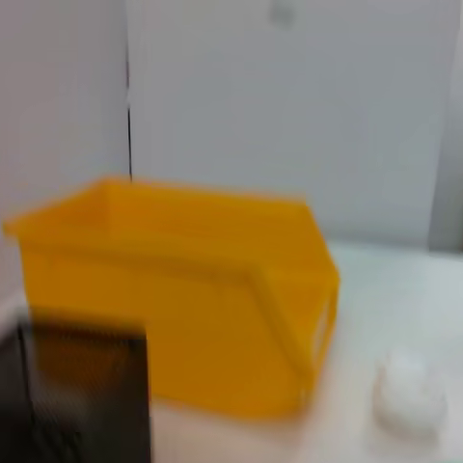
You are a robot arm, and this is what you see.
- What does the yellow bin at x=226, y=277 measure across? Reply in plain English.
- The real-world width of the yellow bin at x=226, y=277 is close to 26.0 centimetres.
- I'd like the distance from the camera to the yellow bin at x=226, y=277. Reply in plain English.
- The yellow bin at x=226, y=277 is at a depth of 37.7 centimetres.
